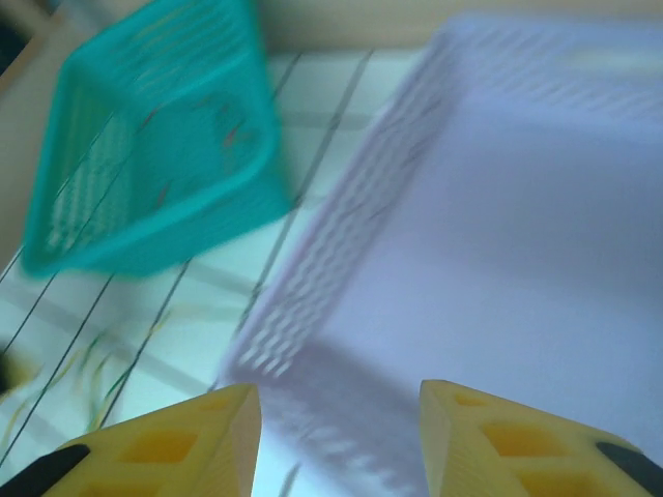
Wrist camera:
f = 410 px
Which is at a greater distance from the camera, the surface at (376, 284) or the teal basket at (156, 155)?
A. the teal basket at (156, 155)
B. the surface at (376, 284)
A. the teal basket at (156, 155)
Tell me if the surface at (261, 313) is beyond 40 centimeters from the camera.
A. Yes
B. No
B. No
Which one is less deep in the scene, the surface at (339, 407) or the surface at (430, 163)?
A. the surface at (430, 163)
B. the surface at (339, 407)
B. the surface at (339, 407)
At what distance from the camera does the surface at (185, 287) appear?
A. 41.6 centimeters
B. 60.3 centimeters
A. 41.6 centimeters
